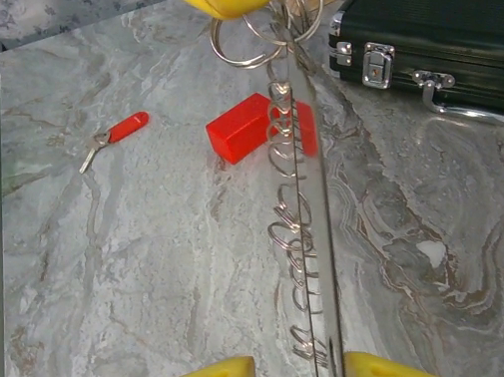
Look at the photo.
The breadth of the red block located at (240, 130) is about 3.9 centimeters.
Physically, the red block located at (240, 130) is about 5.6 centimeters in length.
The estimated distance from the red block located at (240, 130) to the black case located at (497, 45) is 21.2 centimeters.
